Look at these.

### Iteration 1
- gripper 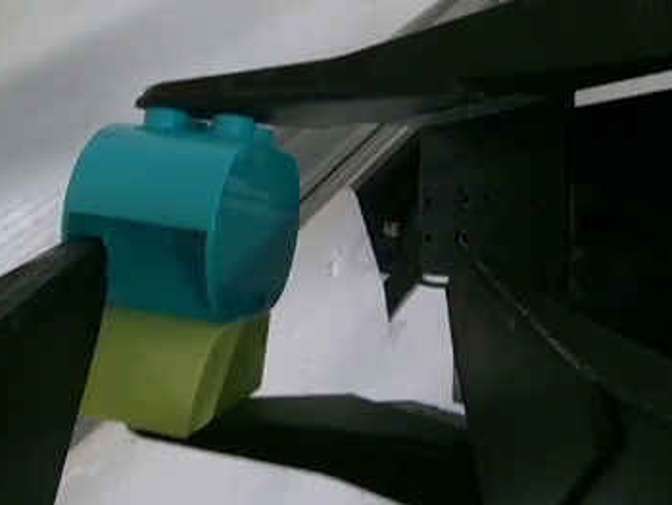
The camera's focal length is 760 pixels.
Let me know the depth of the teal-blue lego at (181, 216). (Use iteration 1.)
Seen from the camera, the teal-blue lego at (181, 216) lies at a depth of 141 mm.
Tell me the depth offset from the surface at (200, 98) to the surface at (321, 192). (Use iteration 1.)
The surface at (321, 192) sits deeper in the scene than the surface at (200, 98), by 345 mm.

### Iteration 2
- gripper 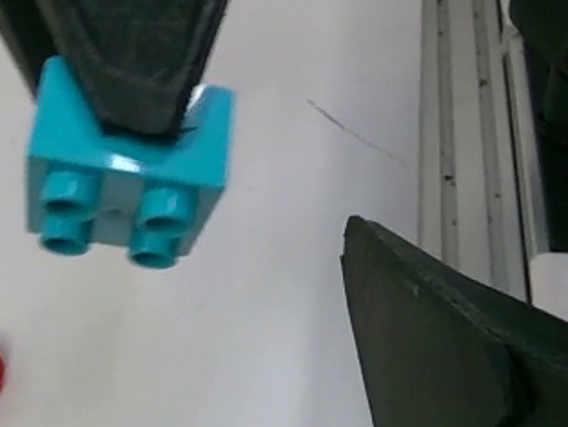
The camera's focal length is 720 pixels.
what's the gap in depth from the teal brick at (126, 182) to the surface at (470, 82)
The additional distance from the camera to the surface at (470, 82), beyond the teal brick at (126, 182), is 469 mm.
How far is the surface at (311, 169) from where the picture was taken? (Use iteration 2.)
The distance between the lens and the surface at (311, 169) is 535 mm.
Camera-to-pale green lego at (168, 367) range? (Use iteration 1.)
The image puts the pale green lego at (168, 367) at a depth of 147 mm.
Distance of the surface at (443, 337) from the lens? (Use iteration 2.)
The depth of the surface at (443, 337) is 100 mm.
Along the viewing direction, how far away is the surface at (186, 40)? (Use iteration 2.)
The surface at (186, 40) is at a depth of 113 mm.
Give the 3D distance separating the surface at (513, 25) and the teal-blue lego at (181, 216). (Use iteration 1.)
As the crow flies, the surface at (513, 25) to the teal-blue lego at (181, 216) is 73 mm.
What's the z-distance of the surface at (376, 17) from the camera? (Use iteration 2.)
The surface at (376, 17) sits 621 mm from the camera.
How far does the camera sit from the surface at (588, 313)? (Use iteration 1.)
The estimated depth of the surface at (588, 313) from the camera is 160 mm.
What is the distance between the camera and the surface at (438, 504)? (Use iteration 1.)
The estimated depth of the surface at (438, 504) from the camera is 147 mm.
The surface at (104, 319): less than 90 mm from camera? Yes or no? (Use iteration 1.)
No
